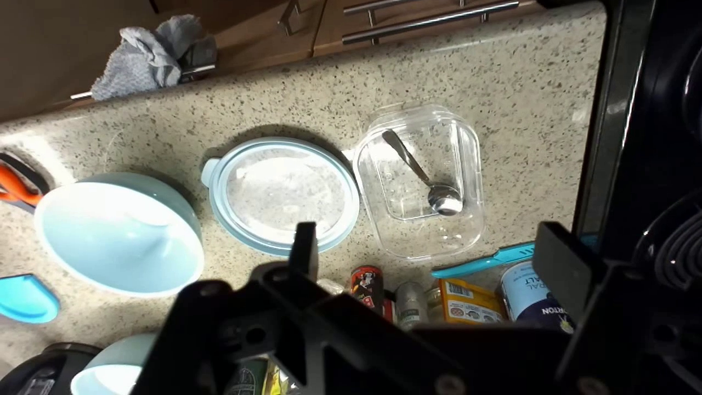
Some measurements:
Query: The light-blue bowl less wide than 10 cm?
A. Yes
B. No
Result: B. No
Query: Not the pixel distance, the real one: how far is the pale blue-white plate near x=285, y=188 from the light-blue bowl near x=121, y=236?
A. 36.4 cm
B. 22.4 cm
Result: B. 22.4 cm
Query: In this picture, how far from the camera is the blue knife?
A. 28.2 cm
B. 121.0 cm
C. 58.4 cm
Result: C. 58.4 cm
